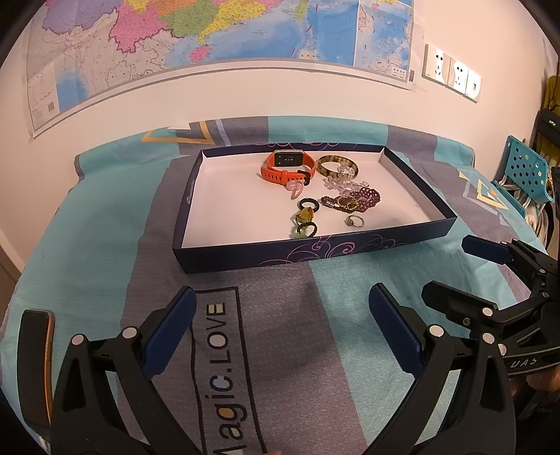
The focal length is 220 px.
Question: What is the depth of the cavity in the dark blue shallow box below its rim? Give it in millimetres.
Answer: 29 mm.

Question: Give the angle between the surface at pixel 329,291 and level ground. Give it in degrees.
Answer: 0°.

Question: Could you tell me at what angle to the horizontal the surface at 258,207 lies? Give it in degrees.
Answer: 0°.

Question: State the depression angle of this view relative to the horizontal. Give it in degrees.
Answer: 45°.

